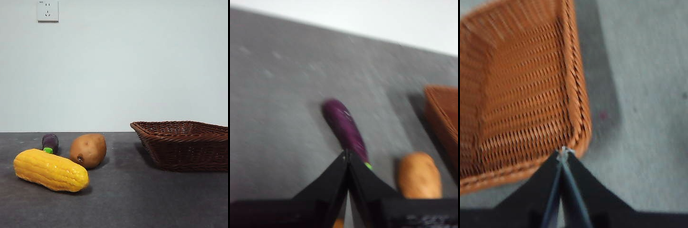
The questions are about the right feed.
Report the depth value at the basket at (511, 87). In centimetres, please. roughly 38.9 centimetres
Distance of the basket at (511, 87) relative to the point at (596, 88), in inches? roughly 5.0 inches
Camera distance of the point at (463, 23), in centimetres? roughly 41.5 centimetres
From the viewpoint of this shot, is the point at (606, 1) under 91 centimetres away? yes
